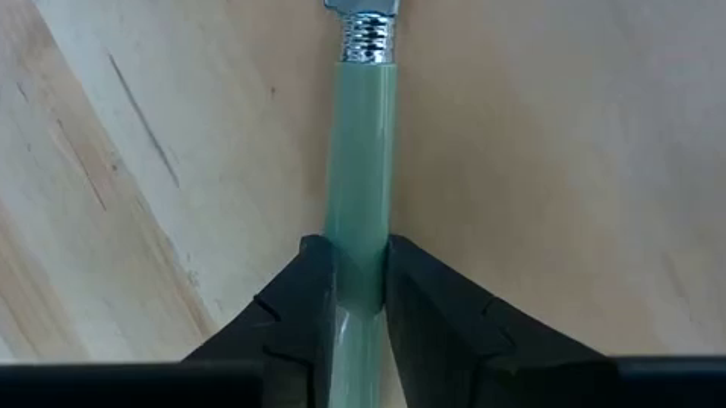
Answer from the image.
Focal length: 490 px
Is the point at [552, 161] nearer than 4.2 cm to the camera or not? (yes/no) No
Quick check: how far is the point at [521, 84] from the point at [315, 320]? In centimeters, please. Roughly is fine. About 6 cm
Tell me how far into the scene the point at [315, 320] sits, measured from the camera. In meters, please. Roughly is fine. About 0.07 m
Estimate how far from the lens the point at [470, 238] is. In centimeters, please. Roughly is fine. About 10 cm
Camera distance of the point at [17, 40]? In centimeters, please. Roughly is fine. About 11 cm
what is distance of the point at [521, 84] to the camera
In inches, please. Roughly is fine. About 4 in
